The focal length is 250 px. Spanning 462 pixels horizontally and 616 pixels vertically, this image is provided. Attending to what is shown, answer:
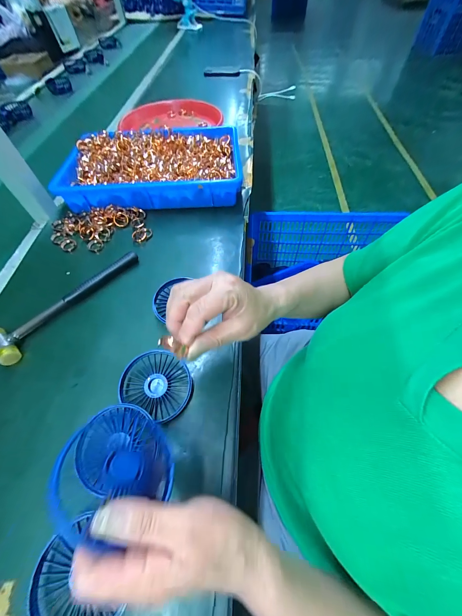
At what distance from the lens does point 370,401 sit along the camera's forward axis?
0.662 feet

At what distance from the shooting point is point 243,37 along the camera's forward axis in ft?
4.934

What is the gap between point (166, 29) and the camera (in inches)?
48.28

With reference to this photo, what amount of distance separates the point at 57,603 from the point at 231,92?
153.6 centimetres

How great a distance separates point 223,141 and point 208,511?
0.664m

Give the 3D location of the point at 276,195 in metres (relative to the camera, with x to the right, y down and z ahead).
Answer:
(0.302, -0.742, 1.619)

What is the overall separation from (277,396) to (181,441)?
16.4 centimetres

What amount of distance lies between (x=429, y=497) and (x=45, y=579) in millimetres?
324

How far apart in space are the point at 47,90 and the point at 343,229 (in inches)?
47.07

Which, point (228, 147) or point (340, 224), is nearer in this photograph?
point (228, 147)

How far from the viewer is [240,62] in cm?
93.8

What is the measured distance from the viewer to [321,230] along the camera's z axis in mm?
1065

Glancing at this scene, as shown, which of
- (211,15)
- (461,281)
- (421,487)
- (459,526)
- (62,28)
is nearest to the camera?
(459,526)

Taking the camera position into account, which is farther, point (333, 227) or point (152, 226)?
point (333, 227)

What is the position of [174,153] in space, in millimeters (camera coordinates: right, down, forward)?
(-128, -353, 563)

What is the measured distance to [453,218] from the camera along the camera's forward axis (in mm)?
201

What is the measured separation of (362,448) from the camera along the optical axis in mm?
198

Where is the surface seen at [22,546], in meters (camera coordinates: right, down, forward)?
(-0.205, 0.234, 0.242)

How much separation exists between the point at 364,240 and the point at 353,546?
3.714 ft

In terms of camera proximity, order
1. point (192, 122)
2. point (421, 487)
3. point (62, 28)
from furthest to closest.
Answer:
point (62, 28)
point (192, 122)
point (421, 487)

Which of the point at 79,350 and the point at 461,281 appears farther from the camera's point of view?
the point at 79,350

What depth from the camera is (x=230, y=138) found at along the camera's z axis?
578 mm

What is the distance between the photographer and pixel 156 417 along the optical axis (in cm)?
29.6
